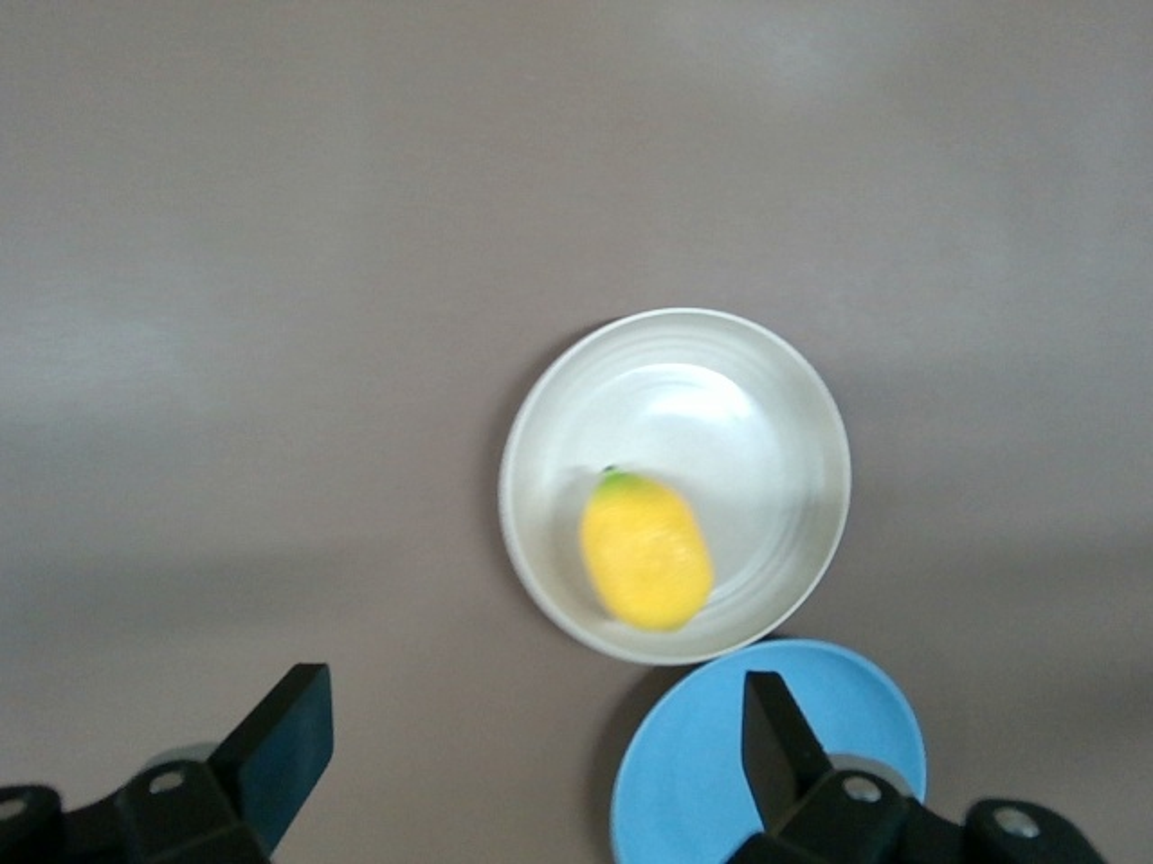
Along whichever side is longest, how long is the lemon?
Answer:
Roughly 89 mm
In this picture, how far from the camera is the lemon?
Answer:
Roughly 348 mm
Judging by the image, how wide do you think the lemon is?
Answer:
Roughly 60 mm
